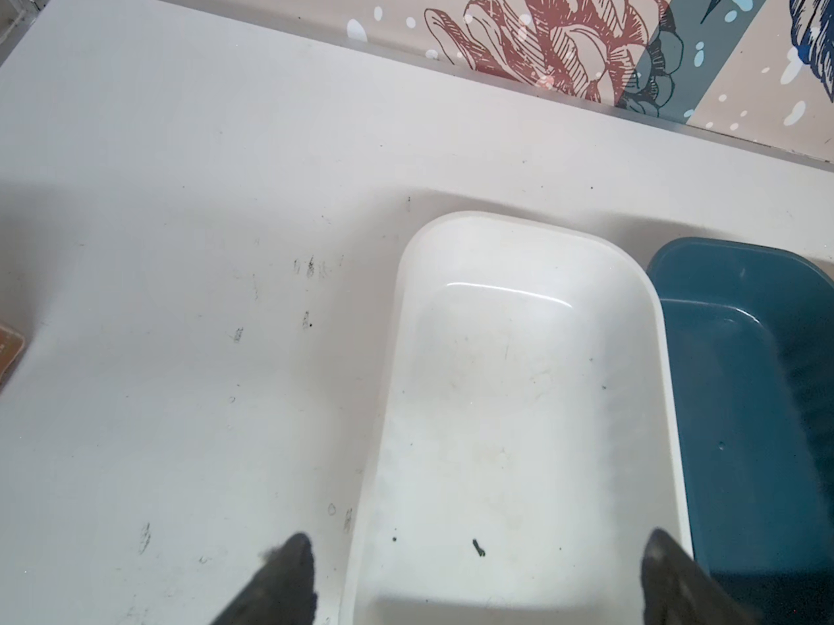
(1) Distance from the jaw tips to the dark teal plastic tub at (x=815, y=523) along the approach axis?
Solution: 14.6 cm forward.
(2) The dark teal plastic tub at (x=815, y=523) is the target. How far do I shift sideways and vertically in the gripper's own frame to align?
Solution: The sideways and vertical offset from the gripper's axis to the dark teal plastic tub at (x=815, y=523) is 23.5 cm to the right and 18.1 cm down.
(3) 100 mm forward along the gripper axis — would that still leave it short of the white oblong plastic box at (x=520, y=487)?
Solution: Yes
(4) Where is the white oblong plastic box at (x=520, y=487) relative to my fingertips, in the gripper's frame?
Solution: It's 2.8 cm to the right, 13.3 cm down and 13.3 cm forward.
